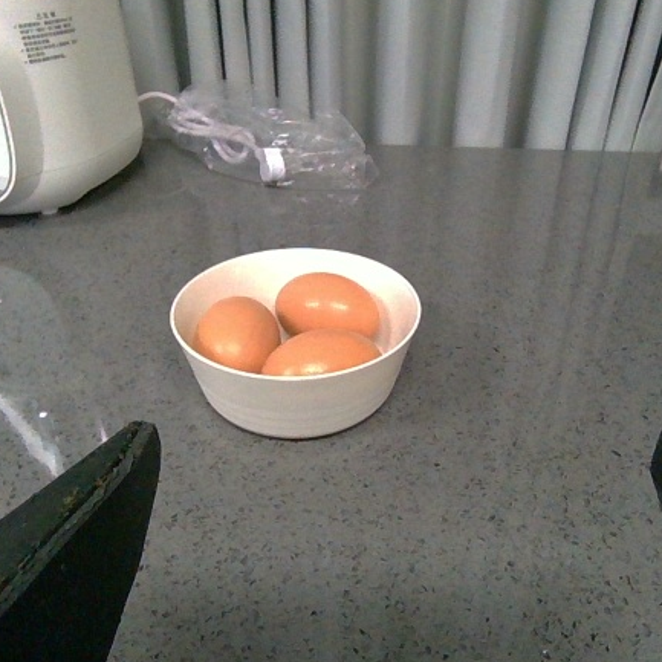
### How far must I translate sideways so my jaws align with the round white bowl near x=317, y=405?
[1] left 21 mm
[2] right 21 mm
[1]

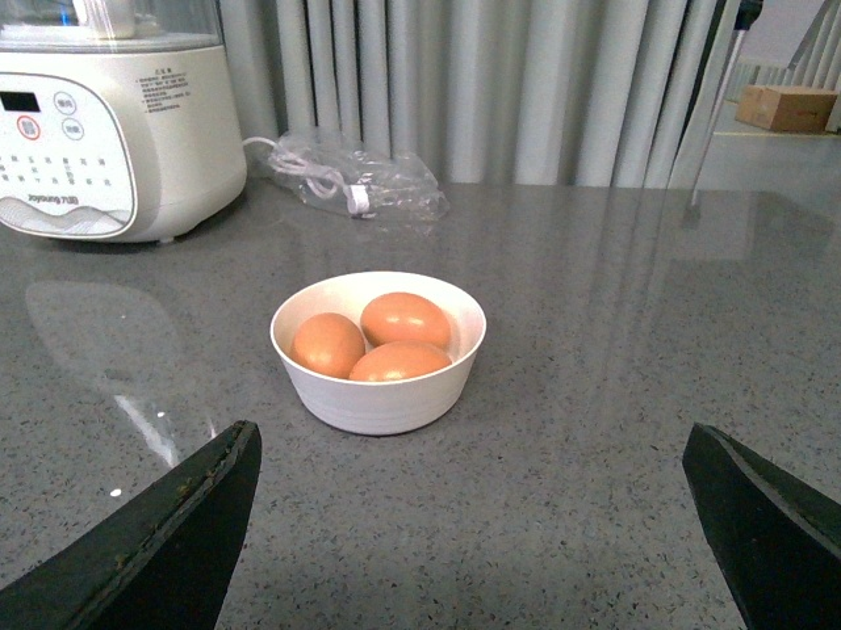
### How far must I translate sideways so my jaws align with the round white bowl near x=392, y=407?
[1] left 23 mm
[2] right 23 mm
[1]

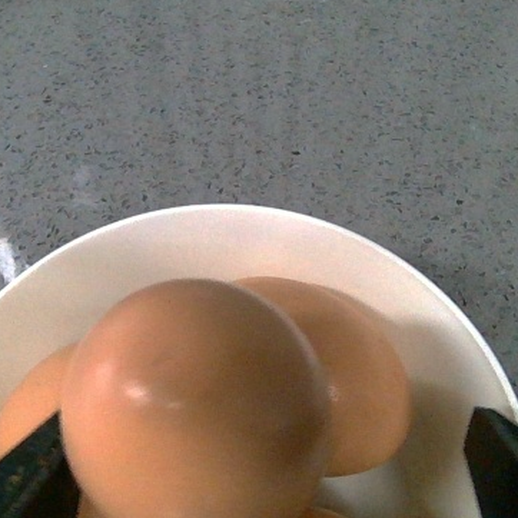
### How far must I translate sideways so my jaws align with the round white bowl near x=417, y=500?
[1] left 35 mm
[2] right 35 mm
[2]

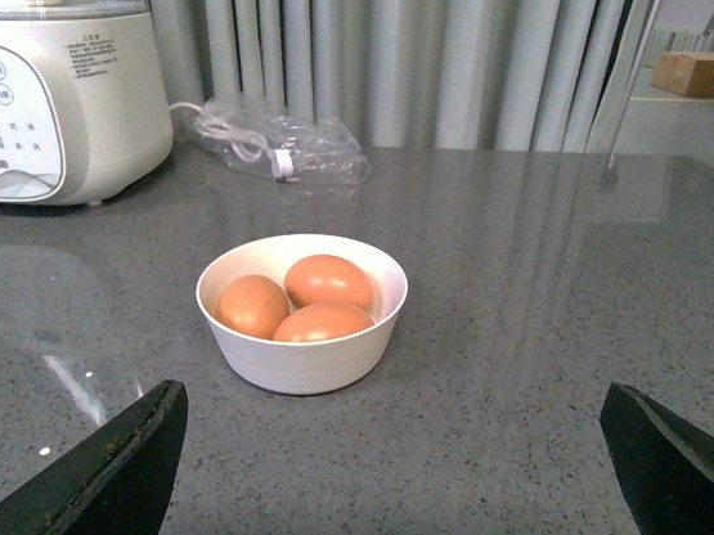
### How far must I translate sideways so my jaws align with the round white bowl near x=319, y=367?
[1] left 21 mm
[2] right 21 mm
[1]

